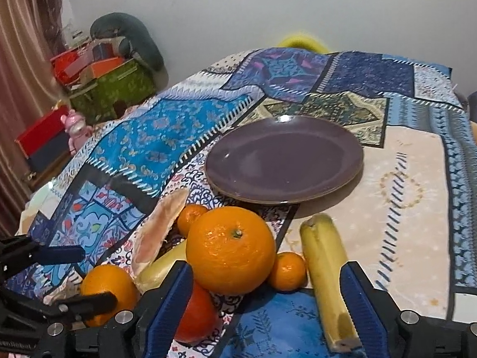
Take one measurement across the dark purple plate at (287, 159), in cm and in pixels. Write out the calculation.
True span ≈ 19.3 cm
Edges: (205, 164), (363, 154)
Span in the image = √((363 - 205)² + (164 - 154)²) = 158 px
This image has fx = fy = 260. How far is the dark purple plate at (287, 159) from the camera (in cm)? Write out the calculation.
Depth = focal length × true span / span in the image = 260 × 19.3 / 158 = 31.8 cm
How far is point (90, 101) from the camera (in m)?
1.22
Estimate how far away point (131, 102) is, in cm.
135.7
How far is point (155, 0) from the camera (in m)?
1.10
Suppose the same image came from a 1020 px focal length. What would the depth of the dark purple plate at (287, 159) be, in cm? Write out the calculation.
Depth = focal length × true span / span in the image = 1020 × 19.3 / 158 = 124.6 cm
